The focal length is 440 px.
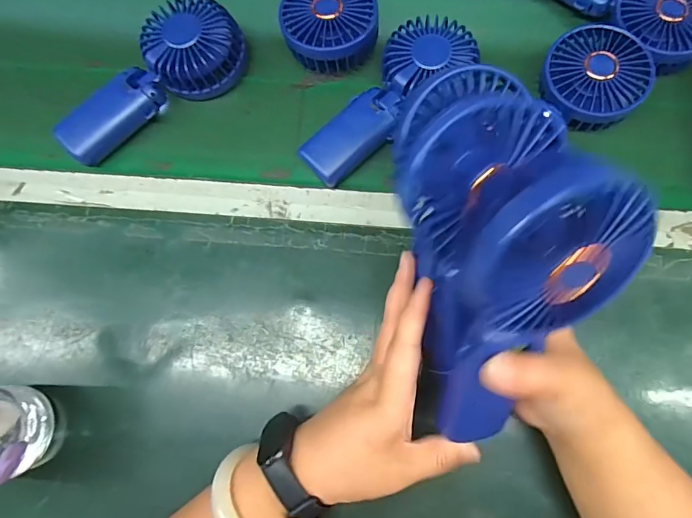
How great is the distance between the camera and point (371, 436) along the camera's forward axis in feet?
0.875

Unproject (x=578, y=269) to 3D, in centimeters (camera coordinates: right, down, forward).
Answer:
(10.2, 0.4, 18.7)

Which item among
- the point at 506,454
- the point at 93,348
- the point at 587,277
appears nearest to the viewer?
the point at 587,277

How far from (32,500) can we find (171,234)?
0.691 ft

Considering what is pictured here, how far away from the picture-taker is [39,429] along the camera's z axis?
35.5 centimetres

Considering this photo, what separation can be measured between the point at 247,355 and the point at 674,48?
1.443 feet

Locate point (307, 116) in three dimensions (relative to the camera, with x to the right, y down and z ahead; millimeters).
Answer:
(-35, -135, 413)

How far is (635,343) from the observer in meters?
0.335

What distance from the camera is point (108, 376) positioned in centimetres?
37.3

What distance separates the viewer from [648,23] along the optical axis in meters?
0.357

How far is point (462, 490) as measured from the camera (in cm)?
33.1

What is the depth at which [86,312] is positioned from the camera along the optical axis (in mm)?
380

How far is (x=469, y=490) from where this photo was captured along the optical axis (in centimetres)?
33.0

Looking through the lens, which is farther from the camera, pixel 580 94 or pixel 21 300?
pixel 21 300

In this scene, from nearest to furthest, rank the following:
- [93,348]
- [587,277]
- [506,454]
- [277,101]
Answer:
[587,277] < [506,454] < [93,348] < [277,101]

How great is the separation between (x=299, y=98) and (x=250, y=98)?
0.046 meters

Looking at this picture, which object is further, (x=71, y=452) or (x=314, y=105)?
(x=314, y=105)

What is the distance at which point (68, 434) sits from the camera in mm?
360

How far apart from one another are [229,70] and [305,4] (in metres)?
0.091

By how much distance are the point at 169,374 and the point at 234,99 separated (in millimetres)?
246

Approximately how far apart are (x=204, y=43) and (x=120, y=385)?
0.290 meters

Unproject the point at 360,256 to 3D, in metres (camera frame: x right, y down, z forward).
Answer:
(0.013, -0.003, 0.368)

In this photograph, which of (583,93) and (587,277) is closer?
(587,277)
